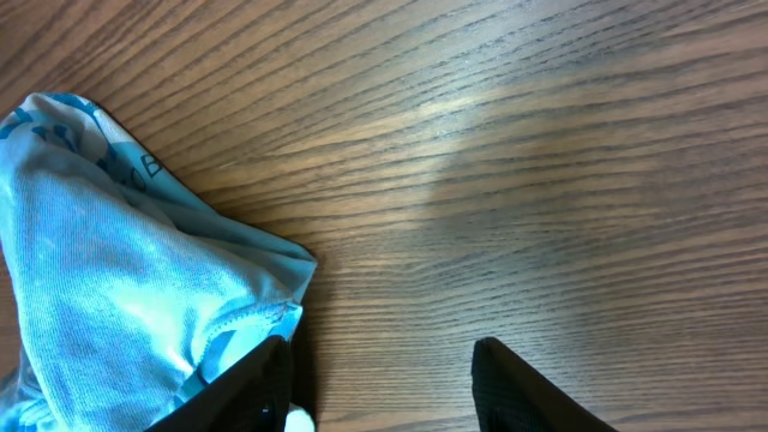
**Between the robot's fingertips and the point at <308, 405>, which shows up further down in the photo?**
In the photo, the point at <308, 405> appears further down.

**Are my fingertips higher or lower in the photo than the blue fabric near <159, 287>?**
The fingertips are lower in the photo.

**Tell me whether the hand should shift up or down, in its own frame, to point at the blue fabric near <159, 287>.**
You'd move down.

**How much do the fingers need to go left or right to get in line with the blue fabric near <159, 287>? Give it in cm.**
Approximately 10.1 centimeters to the left.

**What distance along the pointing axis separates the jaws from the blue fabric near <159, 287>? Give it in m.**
Roughly 0.074 meters.

